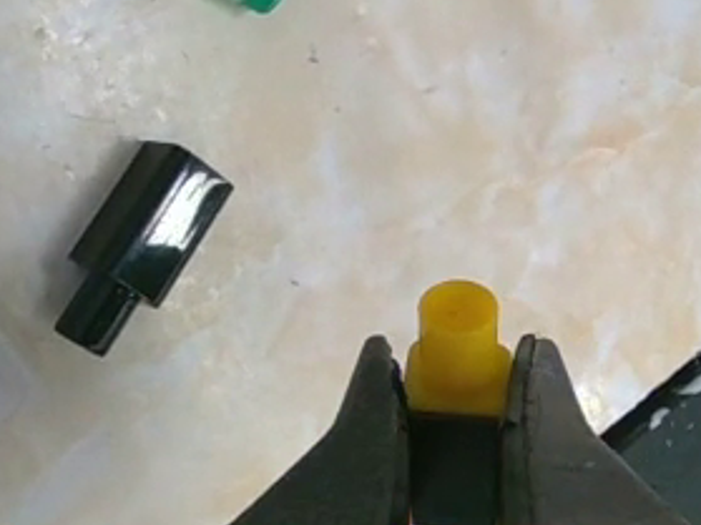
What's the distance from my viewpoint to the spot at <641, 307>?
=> From where the picture was taken, the spot at <641, 307> is about 25.7 centimeters away.
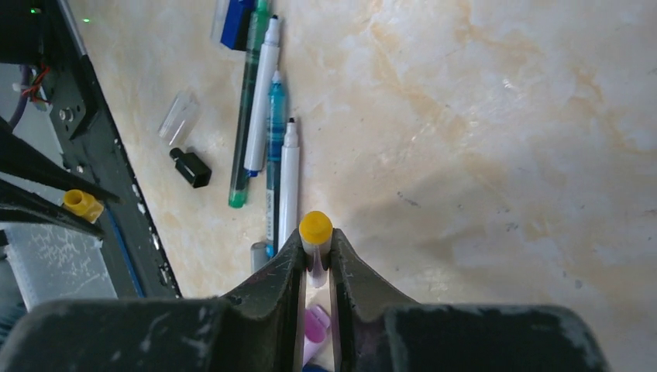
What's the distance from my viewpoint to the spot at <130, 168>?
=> From where the picture was taken, the spot at <130, 168> is about 29.2 centimeters away.
